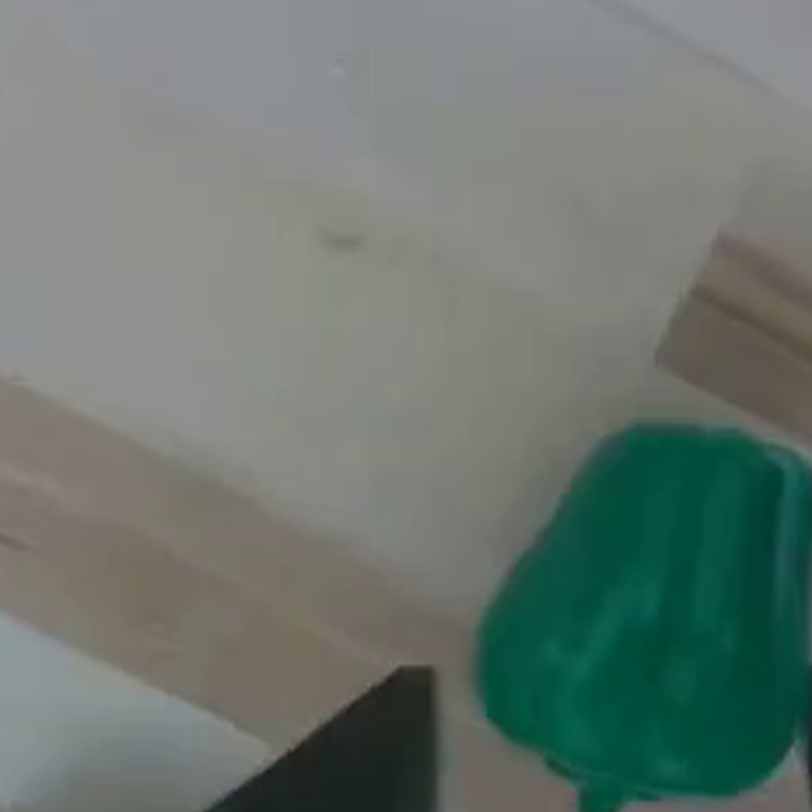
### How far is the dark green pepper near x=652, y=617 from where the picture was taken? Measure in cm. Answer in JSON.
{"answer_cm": 15}

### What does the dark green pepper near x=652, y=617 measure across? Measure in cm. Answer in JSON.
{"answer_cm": 4}

